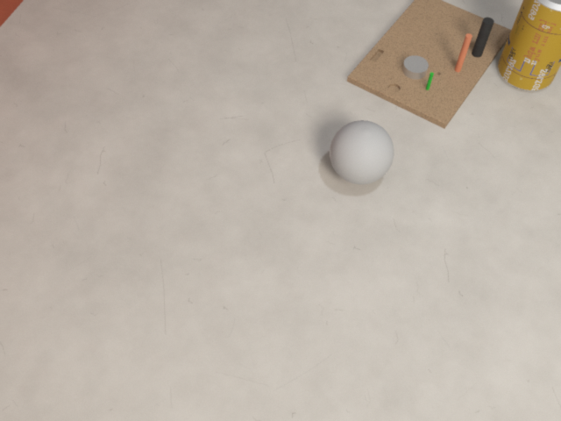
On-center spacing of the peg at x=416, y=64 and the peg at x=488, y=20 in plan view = 8.4 cm
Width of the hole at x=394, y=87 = 1.4 cm
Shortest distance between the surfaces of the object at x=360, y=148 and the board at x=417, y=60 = 7.9 cm
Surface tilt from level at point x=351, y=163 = 64°
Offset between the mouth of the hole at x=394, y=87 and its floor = 0.4 cm
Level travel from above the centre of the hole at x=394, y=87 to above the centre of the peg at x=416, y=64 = 3.9 cm
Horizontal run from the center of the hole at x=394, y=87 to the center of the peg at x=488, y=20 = 12.1 cm
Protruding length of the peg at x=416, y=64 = 1.0 cm
